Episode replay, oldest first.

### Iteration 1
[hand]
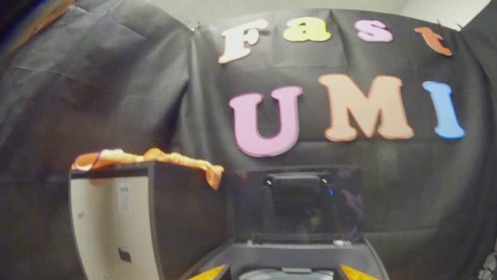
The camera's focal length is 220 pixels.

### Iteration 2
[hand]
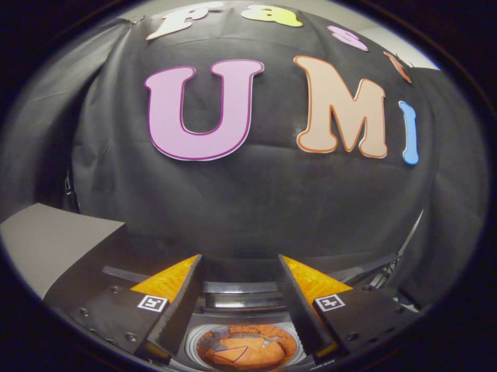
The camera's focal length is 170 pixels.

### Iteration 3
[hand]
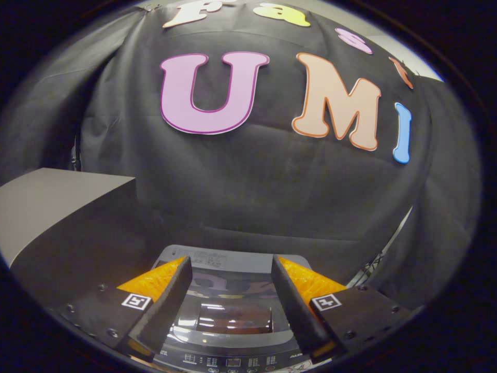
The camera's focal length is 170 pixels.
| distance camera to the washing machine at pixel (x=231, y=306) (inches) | 8.8 |
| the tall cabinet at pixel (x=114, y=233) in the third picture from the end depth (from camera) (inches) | 13.2 |
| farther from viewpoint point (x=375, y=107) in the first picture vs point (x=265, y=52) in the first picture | point (x=265, y=52) in the first picture |
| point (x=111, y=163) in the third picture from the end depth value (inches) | 14.4 |
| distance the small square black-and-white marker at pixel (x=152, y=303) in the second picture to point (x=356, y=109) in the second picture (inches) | 20.2 |
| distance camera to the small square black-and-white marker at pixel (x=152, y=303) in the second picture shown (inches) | 2.0 |
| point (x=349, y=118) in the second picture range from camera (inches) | 13.1 |
